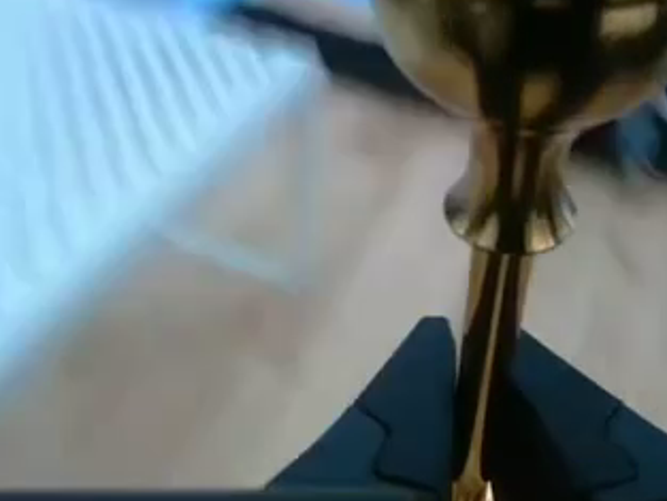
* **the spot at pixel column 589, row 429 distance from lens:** 2.6 in.
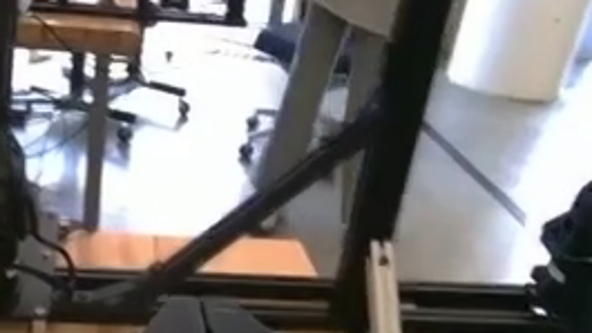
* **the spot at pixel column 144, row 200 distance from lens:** 116.4 in.
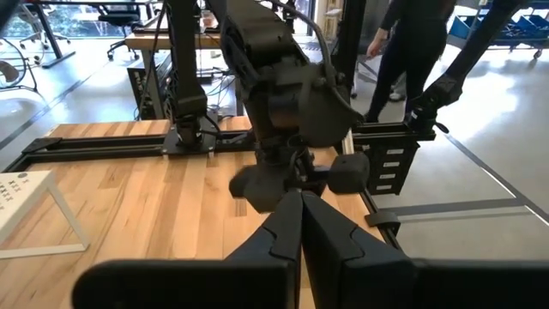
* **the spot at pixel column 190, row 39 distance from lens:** 20.7 in.
